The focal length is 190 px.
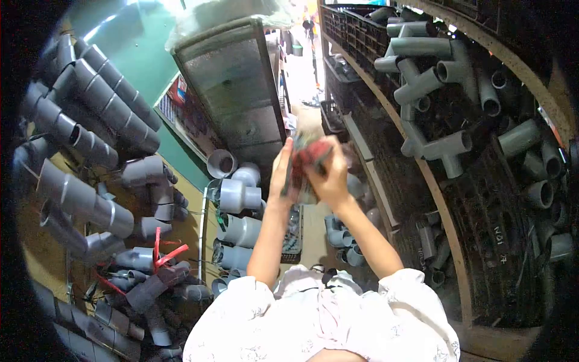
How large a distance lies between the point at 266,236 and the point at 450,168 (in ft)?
1.135

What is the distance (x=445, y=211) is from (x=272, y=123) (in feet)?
2.482

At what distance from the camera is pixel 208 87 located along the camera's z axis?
0.665 m

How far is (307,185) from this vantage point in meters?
0.296

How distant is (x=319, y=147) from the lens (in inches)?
10.28

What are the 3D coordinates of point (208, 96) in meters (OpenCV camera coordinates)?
(-0.416, -0.387, 0.716)

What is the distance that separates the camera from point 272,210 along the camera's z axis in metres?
0.315

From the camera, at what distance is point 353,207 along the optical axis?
0.316m

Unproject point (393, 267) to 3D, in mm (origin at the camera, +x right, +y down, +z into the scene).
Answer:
(176, 162, 288)

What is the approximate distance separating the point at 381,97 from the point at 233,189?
61.2cm

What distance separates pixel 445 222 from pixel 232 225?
2.370 ft

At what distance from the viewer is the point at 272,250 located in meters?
0.331

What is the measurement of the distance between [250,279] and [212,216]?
1.894 feet

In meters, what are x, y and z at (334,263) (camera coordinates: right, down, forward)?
(0.240, 0.559, 1.159)

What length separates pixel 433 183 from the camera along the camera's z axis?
1.012 ft

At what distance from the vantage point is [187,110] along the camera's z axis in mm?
725

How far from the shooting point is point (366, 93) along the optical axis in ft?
2.216

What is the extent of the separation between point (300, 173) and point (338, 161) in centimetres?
6.2
